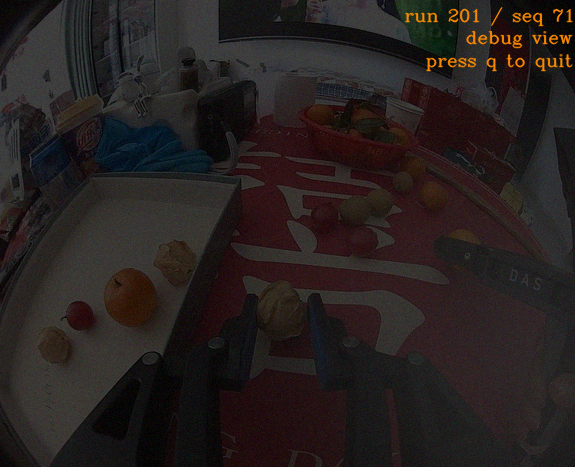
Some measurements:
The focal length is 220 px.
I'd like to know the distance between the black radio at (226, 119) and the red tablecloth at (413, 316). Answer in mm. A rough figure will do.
From the black radio at (226, 119) to the red tablecloth at (413, 316) it is 275 mm.
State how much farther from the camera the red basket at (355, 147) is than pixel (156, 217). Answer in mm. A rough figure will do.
The camera's distance to the red basket at (355, 147) is greater than its distance to pixel (156, 217) by 35 mm.
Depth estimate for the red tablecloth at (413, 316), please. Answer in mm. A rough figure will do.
From the viewpoint of this photo, the red tablecloth at (413, 316) is 133 mm away.
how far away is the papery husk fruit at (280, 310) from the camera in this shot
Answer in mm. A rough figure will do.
The scene depth at the papery husk fruit at (280, 310) is 103 mm.
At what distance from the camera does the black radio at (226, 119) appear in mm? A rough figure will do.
In this image, the depth of the black radio at (226, 119) is roughly 227 mm.
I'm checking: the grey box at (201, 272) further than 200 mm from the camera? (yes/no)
No.
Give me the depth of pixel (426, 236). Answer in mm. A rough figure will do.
Relative to the camera, pixel (426, 236) sits at a depth of 186 mm.
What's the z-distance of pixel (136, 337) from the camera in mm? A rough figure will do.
Pixel (136, 337) is at a depth of 114 mm.
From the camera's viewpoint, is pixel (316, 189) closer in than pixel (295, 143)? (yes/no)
Yes.
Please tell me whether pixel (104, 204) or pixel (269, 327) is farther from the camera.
Of the two, pixel (104, 204) and pixel (269, 327), the farther is pixel (104, 204).
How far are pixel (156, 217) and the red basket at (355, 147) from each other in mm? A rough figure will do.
The straight-line distance between pixel (156, 217) and the red basket at (355, 147) is 223 mm.
